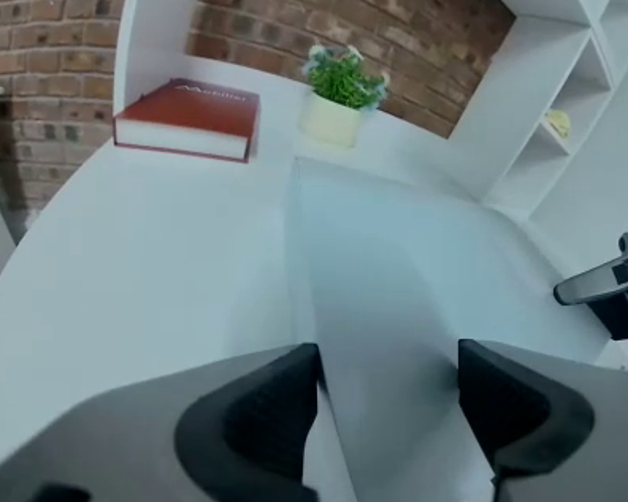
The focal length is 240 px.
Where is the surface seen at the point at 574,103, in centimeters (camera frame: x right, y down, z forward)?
(74.2, -44.6, 35.0)

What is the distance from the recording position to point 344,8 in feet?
1.270

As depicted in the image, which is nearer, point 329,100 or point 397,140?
point 329,100

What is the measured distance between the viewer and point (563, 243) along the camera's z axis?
2.076ft

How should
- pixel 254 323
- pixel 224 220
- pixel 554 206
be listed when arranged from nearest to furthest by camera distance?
pixel 254 323 → pixel 224 220 → pixel 554 206

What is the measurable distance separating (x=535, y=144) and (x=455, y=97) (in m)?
0.314

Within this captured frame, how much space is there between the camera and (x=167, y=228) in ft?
0.666

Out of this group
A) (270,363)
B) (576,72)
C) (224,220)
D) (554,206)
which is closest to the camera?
(270,363)

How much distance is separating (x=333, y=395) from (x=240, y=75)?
1.828ft

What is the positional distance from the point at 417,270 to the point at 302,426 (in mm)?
90

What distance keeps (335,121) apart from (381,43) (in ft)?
0.919

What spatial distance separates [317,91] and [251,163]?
228 millimetres

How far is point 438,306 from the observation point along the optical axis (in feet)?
0.350

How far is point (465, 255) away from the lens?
131 millimetres

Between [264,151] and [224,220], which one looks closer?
[224,220]

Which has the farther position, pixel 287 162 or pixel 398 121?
pixel 398 121

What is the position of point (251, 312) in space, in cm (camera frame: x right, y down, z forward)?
(-4.5, 4.3, 17.4)

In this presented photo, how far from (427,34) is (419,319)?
2.323 ft

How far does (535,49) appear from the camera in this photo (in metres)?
0.281

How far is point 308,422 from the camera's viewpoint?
0.082m

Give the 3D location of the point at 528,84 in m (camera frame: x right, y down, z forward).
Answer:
(0.465, -0.388, 0.320)

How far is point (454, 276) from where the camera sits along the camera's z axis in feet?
0.390

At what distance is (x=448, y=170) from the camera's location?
584mm
